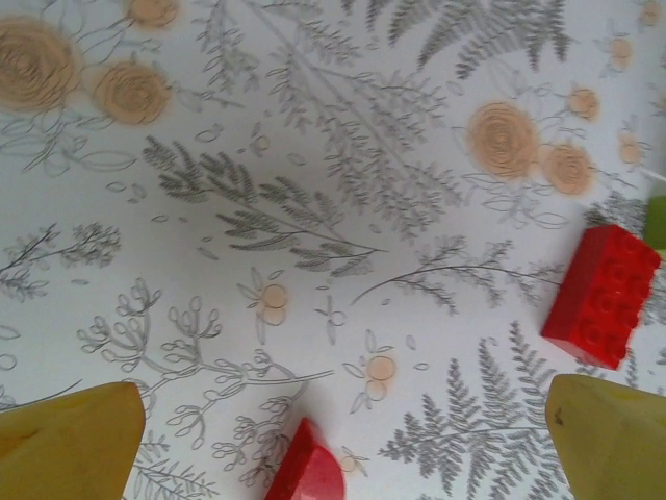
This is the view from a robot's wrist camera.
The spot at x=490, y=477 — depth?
The spot at x=490, y=477 lies at roughly 7.5 inches from the camera.
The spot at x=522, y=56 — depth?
The spot at x=522, y=56 lies at roughly 8.5 inches from the camera.
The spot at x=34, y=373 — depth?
The spot at x=34, y=373 lies at roughly 6.0 inches from the camera.
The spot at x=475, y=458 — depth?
The spot at x=475, y=458 lies at roughly 7.5 inches from the camera.
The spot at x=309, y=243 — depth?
The spot at x=309, y=243 lies at roughly 7.1 inches from the camera.
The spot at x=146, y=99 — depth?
The spot at x=146, y=99 lies at roughly 6.7 inches from the camera.
